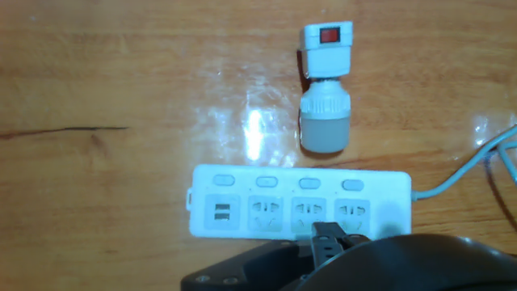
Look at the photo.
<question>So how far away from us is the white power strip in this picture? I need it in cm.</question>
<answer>about 35.5 cm</answer>
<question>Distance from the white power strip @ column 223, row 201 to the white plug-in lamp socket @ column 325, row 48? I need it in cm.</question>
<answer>about 17.2 cm</answer>
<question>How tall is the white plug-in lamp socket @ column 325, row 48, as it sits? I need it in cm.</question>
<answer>about 7.9 cm</answer>
